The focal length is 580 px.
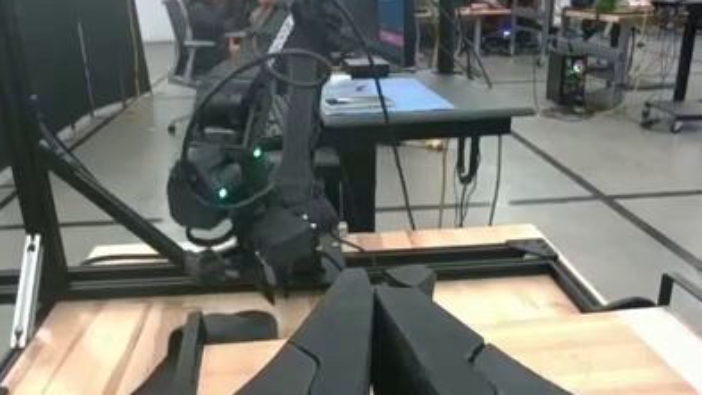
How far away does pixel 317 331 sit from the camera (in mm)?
79

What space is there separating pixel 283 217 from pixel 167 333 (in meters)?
0.23

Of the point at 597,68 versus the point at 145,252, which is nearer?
the point at 145,252

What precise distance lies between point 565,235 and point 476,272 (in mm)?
2257

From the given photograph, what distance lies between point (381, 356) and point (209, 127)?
57.4 centimetres

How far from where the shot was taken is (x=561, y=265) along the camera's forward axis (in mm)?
875

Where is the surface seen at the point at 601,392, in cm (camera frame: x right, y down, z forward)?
(26.0, 20.3, 62.4)

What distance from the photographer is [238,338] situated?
0.73 meters

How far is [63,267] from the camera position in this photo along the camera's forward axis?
81.3 cm

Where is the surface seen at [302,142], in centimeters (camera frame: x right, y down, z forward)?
(-6.0, -6.8, 70.6)

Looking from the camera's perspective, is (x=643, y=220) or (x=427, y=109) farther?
(x=643, y=220)

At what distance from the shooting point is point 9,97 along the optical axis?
0.70 meters

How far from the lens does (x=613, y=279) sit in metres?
2.57

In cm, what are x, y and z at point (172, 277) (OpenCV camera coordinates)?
(-26.9, 12.0, 85.4)

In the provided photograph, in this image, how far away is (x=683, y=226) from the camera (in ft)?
10.04

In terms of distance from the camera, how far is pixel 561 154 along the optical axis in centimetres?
409.3

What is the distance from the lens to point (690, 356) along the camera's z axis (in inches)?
26.89

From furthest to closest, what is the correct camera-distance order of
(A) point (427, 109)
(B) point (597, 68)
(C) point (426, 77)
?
(B) point (597, 68) → (C) point (426, 77) → (A) point (427, 109)

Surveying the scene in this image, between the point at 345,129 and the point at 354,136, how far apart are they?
0.03 m

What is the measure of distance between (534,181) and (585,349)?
10.128ft

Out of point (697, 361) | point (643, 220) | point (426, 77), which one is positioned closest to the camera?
point (697, 361)

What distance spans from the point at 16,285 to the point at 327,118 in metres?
0.69

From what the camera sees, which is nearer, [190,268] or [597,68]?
[190,268]
